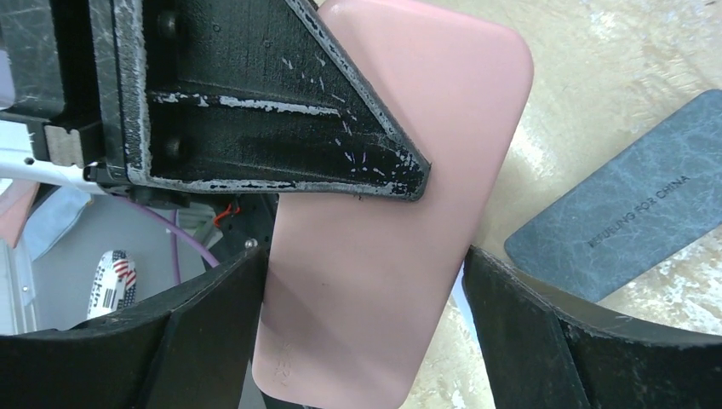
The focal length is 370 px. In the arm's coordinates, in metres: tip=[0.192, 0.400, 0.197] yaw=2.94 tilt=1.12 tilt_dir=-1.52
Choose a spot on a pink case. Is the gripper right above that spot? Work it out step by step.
Pink case: pixel (367, 255)
Spot straight below the gripper: (363, 275)
Gap right in the image ≈ 0.010 m
Gap up in the image ≈ 0.005 m
Image right, in the arm's axes = (cos(yaw), sin(yaw)) = (cos(2.94), sin(2.94)) = (-0.980, 0.200)
Image up, in the arm's axes = (-sin(yaw), cos(yaw)) = (-0.200, -0.980)
Move = gap right × image right + gap up × image up = 0.010 × (-0.980, 0.200) + 0.005 × (-0.200, -0.980) = (-0.011, -0.003) m
New position = tip + move = (0.192, 0.400) + (-0.011, -0.003) = (0.181, 0.397) m
Distance to move = √((-0.011)² + (-0.003)²) = 0.011 m
Lined up (within 0.02 m)? 0.011 < 0.02, so yes
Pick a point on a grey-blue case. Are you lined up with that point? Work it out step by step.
Grey-blue case: pixel (643, 208)
Spot straight below the gripper: (363, 275)
Gap right in the image ≈ 0.121 m
Gap up in the image ≈ 0.045 m
Image right, in the arm's axes = (cos(yaw), sin(yaw)) = (cos(2.94), sin(2.94)) = (-0.980, 0.200)
Image up, in the arm's axes = (-sin(yaw), cos(yaw)) = (-0.200, -0.980)
Move = gap right × image right + gap up × image up = 0.121 × (-0.980, 0.200) + 0.045 × (-0.200, -0.980) = (-0.128, -0.020) m
New position = tip + move = (0.192, 0.400) + (-0.128, -0.020) = (0.064, 0.380) m
Distance to move = √((-0.128)² + (-0.020)²) = 0.130 m
Lined up (within 0.02 m)? 0.130 ≥ 0.02, so no
